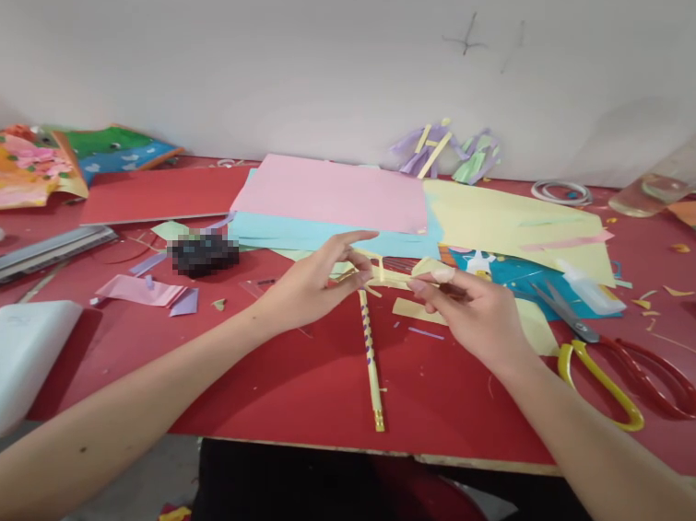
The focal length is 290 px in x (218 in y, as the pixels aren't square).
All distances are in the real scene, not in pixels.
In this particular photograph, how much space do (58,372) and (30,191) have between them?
404mm

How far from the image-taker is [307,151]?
52.6 centimetres

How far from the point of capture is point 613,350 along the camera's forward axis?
0.32 m

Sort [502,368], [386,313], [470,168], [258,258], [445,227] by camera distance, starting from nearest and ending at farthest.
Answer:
[502,368]
[386,313]
[258,258]
[445,227]
[470,168]

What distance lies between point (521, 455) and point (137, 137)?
78.7 centimetres

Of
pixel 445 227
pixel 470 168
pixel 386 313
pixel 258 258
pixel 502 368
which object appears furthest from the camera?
pixel 470 168

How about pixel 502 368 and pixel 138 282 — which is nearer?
pixel 502 368

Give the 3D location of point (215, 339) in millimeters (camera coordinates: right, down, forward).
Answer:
(-109, 87, 232)

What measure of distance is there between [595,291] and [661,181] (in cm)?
32.4

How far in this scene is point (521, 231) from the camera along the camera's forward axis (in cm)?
44.7

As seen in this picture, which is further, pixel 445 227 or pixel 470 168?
pixel 470 168

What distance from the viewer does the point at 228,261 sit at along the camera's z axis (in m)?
0.36

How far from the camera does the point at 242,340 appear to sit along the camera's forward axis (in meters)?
0.24

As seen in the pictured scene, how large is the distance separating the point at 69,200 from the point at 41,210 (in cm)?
4.2

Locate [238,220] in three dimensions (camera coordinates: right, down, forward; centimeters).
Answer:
(-15.9, -7.8, 41.1)

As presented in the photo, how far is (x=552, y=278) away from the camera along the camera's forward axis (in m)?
0.39

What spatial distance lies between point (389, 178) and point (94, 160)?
50.1 cm

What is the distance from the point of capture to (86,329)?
28.8 centimetres

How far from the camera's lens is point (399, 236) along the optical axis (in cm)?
42.2

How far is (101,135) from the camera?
477 millimetres

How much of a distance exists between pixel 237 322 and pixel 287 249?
0.18 metres

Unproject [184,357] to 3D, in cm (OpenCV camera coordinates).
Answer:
(-12.9, 10.1, 22.1)

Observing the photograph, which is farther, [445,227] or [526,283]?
[445,227]
